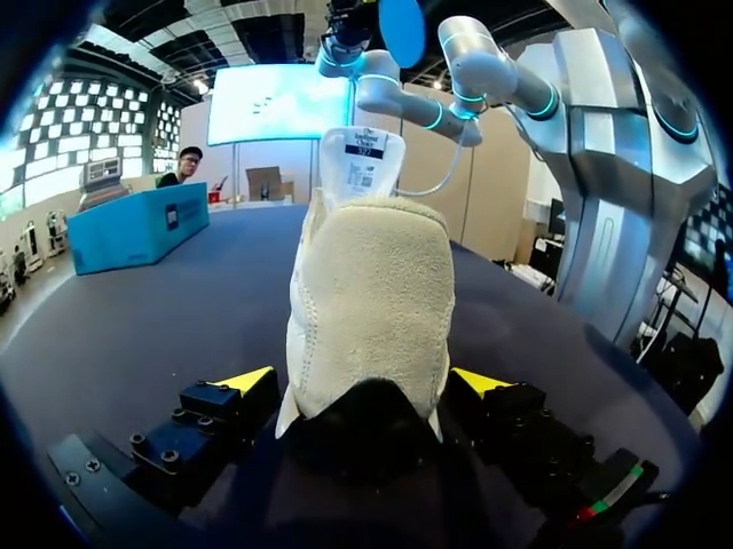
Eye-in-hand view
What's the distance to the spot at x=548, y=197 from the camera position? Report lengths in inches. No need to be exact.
Around 87 inches.

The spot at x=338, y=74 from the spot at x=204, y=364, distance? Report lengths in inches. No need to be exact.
I get 26 inches.

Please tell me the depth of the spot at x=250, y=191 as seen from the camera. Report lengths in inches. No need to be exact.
63 inches.

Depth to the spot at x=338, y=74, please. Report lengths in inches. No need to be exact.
Depth: 18 inches.

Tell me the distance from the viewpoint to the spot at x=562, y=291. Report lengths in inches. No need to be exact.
It's about 21 inches away.

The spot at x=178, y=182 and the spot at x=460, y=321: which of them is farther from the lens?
the spot at x=178, y=182

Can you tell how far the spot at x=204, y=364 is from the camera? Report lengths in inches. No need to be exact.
6 inches.

